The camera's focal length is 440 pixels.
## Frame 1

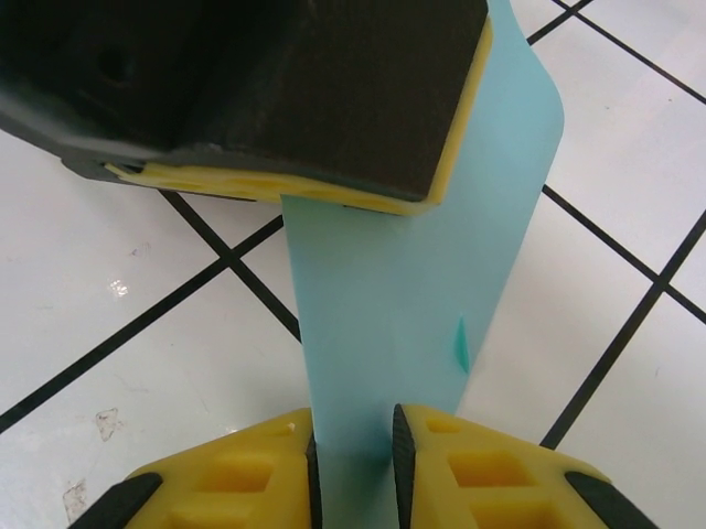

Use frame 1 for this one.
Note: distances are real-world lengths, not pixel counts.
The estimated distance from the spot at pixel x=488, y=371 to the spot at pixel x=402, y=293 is three centimetres.
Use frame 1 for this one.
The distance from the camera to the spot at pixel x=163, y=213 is thirteen centimetres.
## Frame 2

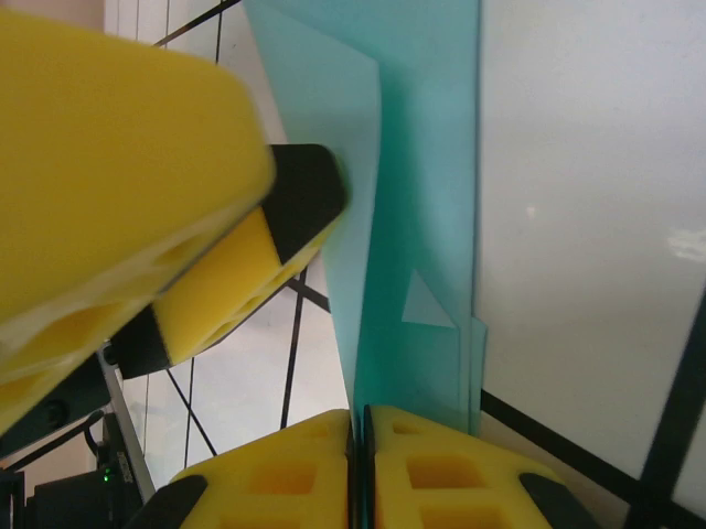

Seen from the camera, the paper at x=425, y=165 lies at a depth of nine centimetres.
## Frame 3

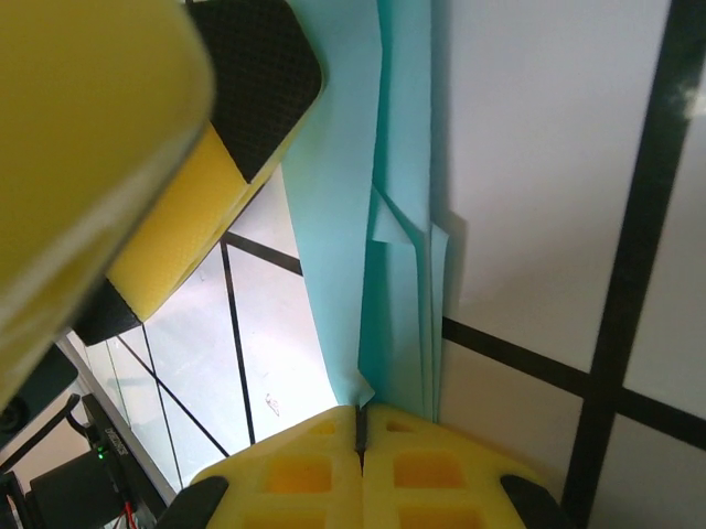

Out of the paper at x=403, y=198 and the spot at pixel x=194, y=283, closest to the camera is the paper at x=403, y=198.
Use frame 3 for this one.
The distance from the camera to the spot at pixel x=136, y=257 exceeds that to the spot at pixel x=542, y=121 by three centimetres.
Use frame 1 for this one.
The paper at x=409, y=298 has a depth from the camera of thirteen centimetres.
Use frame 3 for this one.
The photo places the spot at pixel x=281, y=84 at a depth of seven centimetres.
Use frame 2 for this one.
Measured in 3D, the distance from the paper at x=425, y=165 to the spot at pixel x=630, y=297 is five centimetres.
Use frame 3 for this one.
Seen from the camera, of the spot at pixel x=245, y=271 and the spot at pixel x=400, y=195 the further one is the spot at pixel x=245, y=271.
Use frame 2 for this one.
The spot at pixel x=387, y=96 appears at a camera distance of ten centimetres.
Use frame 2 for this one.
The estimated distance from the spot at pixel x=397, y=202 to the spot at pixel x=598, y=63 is five centimetres.
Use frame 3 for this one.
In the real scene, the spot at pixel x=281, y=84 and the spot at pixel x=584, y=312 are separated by five centimetres, point to point.
